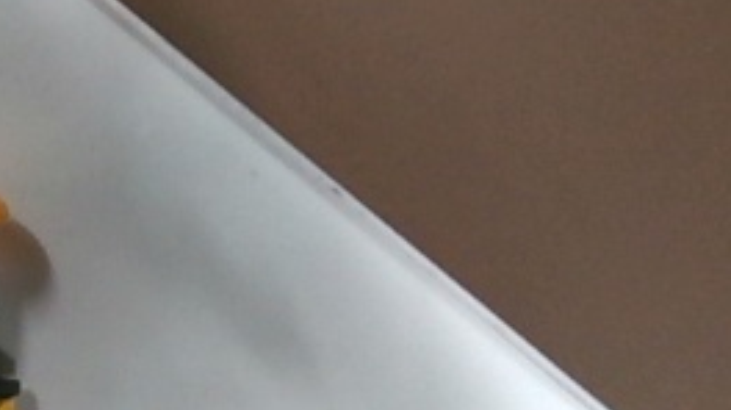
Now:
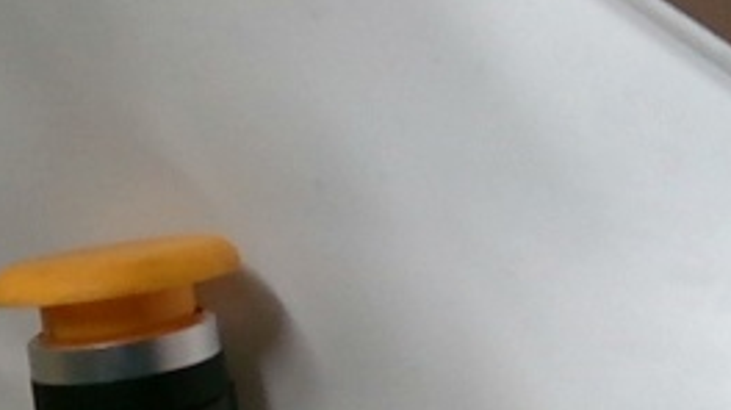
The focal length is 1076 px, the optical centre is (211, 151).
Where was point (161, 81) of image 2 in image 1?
out of view
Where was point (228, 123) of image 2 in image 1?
out of view
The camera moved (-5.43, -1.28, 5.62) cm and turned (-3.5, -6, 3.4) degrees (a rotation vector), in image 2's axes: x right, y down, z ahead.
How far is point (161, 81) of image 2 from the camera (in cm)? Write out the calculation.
Same point in image 1: out of view, so can't triangulate
Depth by eye ~ 18.2 cm
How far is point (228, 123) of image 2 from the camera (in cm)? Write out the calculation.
Same point in image 1: out of view, so can't triangulate
Depth by eye ~ 17.9 cm
